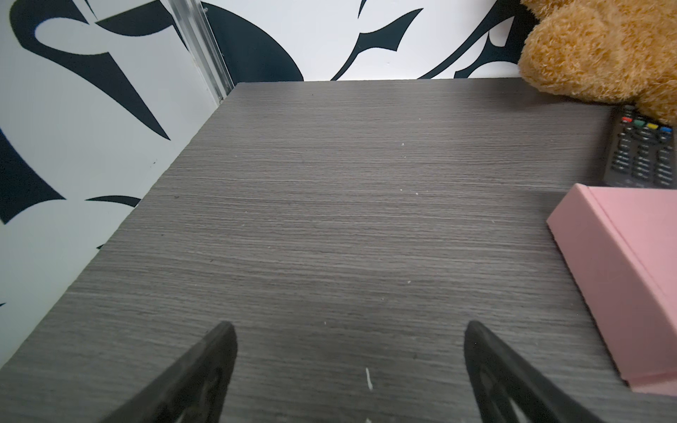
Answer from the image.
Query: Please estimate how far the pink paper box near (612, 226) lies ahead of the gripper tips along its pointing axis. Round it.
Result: 0.06 meters.
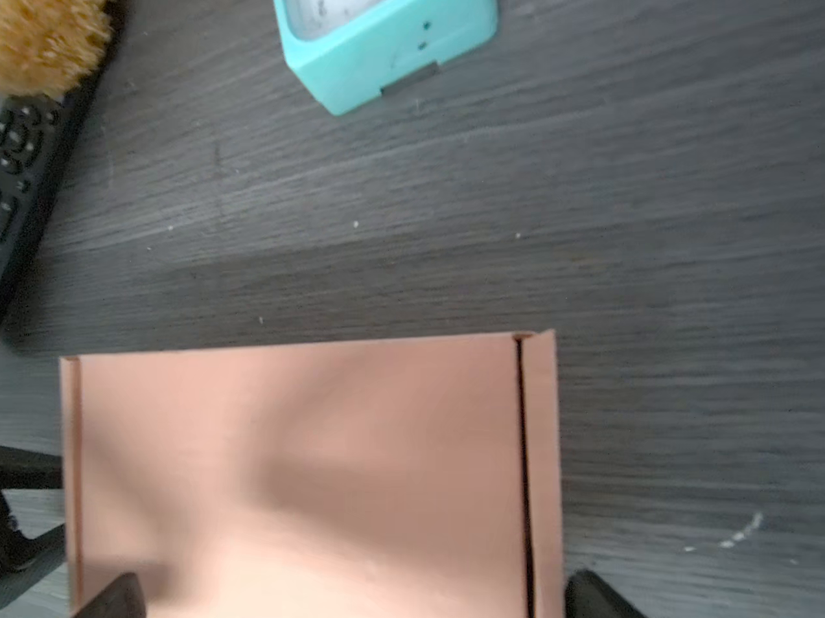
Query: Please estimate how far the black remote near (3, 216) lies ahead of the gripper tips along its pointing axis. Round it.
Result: 0.15 meters.
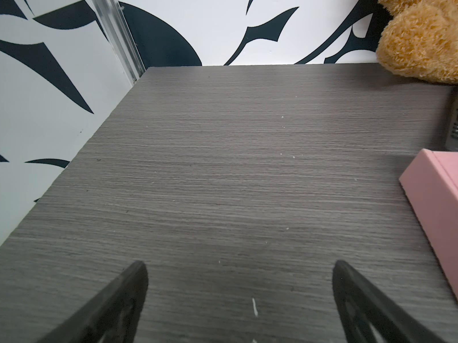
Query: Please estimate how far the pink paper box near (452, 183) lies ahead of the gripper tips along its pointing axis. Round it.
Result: 0.06 meters.
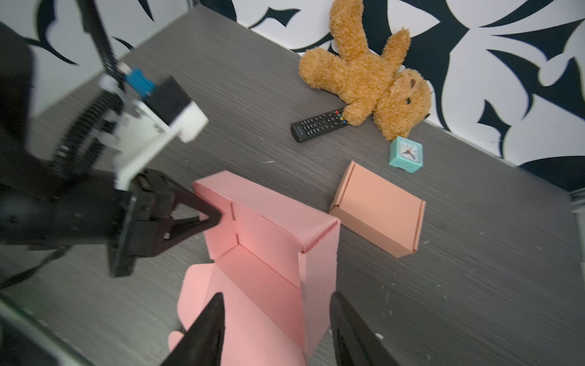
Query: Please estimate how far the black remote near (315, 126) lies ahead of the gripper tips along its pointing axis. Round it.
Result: 0.40 meters.
